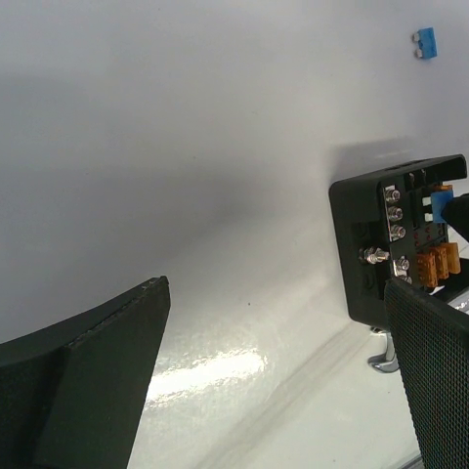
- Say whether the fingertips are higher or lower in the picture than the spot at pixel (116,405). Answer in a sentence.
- The fingertips are higher in the picture.
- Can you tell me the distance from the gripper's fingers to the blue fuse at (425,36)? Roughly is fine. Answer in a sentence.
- The distance separating the blue fuse at (425,36) from the fingertips is 0.21 meters.
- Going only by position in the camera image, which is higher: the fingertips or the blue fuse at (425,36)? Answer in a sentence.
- In the camera image, the blue fuse at (425,36) appears higher than the fingertips.
